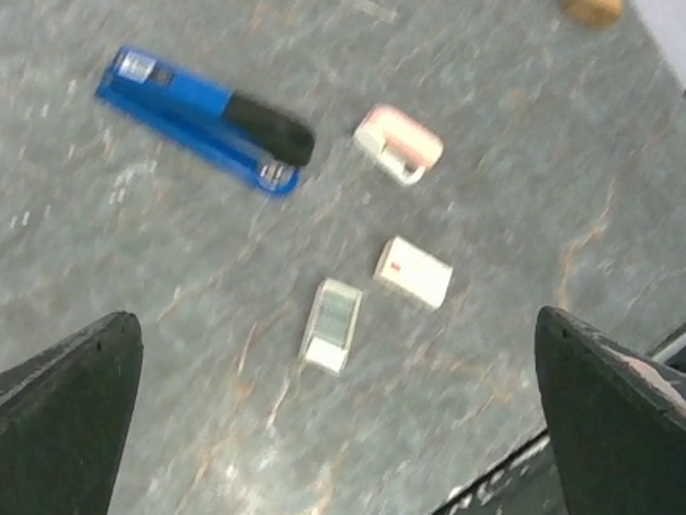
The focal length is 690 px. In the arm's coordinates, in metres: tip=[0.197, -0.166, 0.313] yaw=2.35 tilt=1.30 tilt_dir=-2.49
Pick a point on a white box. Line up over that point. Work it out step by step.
White box: pixel (409, 268)
Going straight down, the gripper lands at: (126, 447)
Gap right in the picture ≈ 0.189 m
Gap up in the picture ≈ 0.133 m
Picture right, in the arm's axes = (cos(yaw), sin(yaw)) = (cos(2.35), sin(2.35)) = (-0.703, 0.711)
Picture up, in the arm's axes = (-sin(yaw), cos(yaw)) = (-0.711, -0.703)
Move = gap right × picture right + gap up × picture up = 0.189 × (-0.703, 0.711) + 0.133 × (-0.711, -0.703) = (-0.227, 0.041) m
Goal = tip + move = (0.197, -0.166) + (-0.227, 0.041) = (-0.030, -0.125) m
Length of the move = √((-0.227)² + 0.041²) = 0.231 m
Lined up already (within 0.02 m)? 0.231 ≥ 0.02, so no
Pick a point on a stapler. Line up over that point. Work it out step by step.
Stapler: pixel (232, 129)
Going straight down, the gripper lands at: (126, 447)
Gap right in the picture ≈ 0.040 m
Gap up in the picture ≈ 0.200 m
Picture right, in the arm's axes = (cos(yaw), sin(yaw)) = (cos(2.35), sin(2.35)) = (-0.703, 0.711)
Picture up, in the arm's axes = (-sin(yaw), cos(yaw)) = (-0.711, -0.703)
Move = gap right × picture right + gap up × picture up = 0.040 × (-0.703, 0.711) + 0.200 × (-0.711, -0.703) = (-0.170, -0.112) m
Goal = tip + move = (0.197, -0.166) + (-0.170, -0.112) = (0.027, -0.278) m
Length of the move = √((-0.170)² + (-0.112)²) = 0.204 m
Lined up already (within 0.02 m)? 0.204 ≥ 0.02, so no
